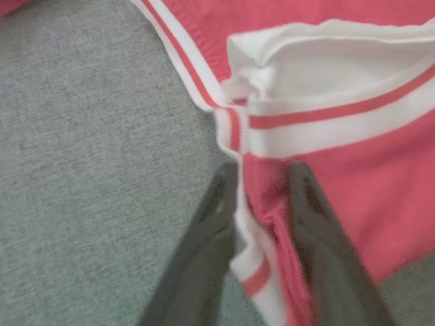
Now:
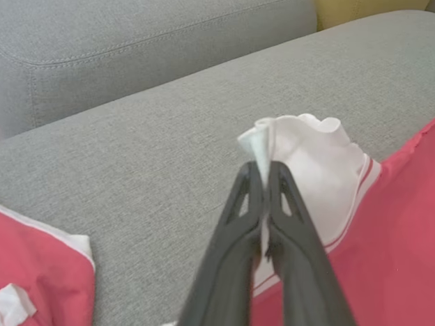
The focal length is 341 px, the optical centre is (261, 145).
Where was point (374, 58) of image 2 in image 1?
out of view
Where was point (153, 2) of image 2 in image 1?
out of view
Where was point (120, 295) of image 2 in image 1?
out of view
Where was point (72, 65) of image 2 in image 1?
out of view
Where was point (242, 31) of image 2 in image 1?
out of view
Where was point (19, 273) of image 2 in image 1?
out of view
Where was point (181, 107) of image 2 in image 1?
out of view
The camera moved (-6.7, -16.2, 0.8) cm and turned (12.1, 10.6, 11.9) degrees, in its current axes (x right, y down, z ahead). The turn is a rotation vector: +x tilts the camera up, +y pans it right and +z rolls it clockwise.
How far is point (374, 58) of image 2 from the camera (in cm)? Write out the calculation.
Match in image 1: out of view, so can't triangulate
Depth ≈ 41.0 cm
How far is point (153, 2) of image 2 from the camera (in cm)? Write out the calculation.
Match in image 1: out of view, so can't triangulate
Depth ≈ 48.7 cm
